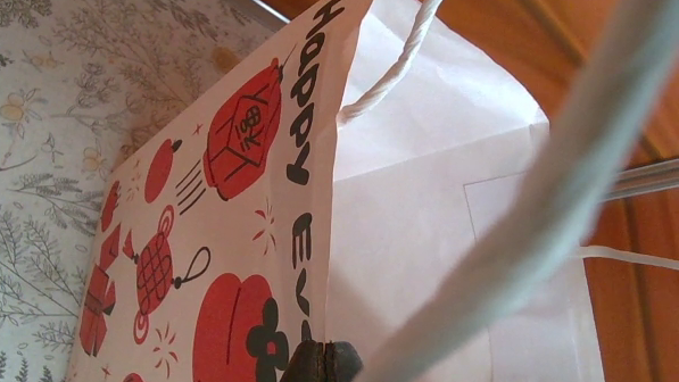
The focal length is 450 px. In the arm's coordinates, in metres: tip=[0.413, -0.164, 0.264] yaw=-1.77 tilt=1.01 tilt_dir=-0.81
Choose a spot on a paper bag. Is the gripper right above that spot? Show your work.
Paper bag: pixel (215, 262)
Going straight down, the gripper lands at: (52, 353)
Gap right in the picture ≈ 0.012 m
Gap up in the picture ≈ 0.034 m
Picture right, in the arm's axes = (cos(yaw), sin(yaw)) = (cos(-1.77), sin(-1.77)) = (-0.198, -0.980)
Picture up, in the arm's axes = (-sin(yaw), cos(yaw)) = (0.980, -0.198)
Move = gap right × picture right + gap up × picture up = 0.012 × (-0.198, -0.980) + 0.034 × (0.980, -0.198) = (0.031, -0.018) m
Target = tip + move = (0.413, -0.164) + (0.031, -0.018) = (0.444, -0.182) m
Distance to move = √(0.031² + (-0.018)²) = 0.036 m
Lined up (within 0.02 m)? 0.036 ≥ 0.02, so no
